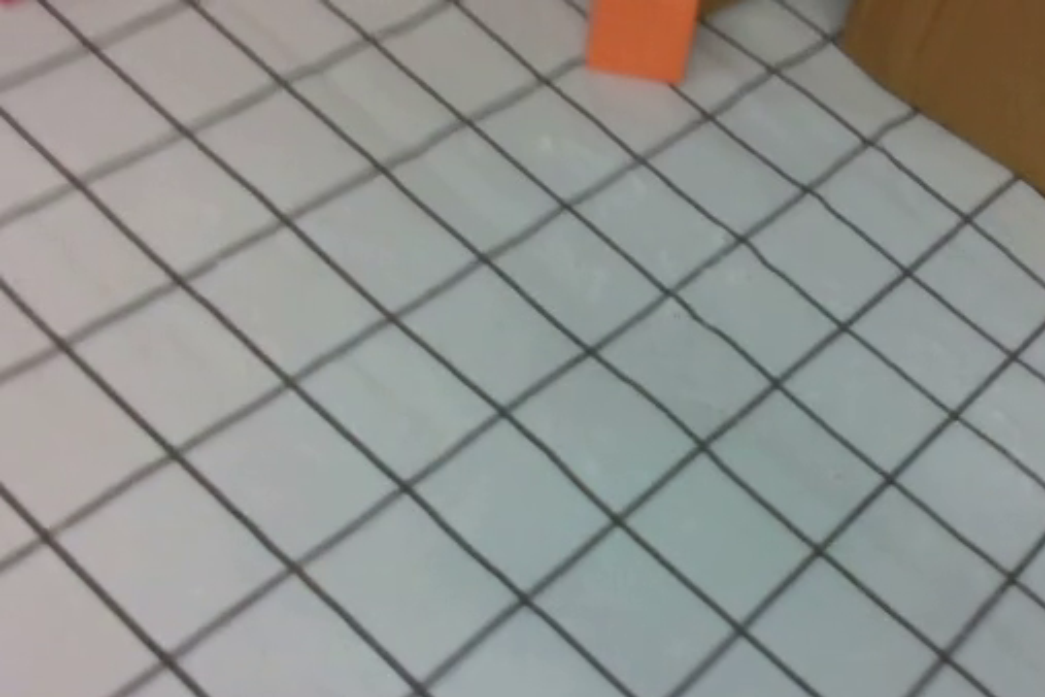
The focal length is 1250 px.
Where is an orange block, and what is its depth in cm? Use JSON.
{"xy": [639, 36], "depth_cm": 45.4}
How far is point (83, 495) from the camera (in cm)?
33.8
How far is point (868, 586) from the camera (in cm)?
38.0
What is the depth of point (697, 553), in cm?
37.2
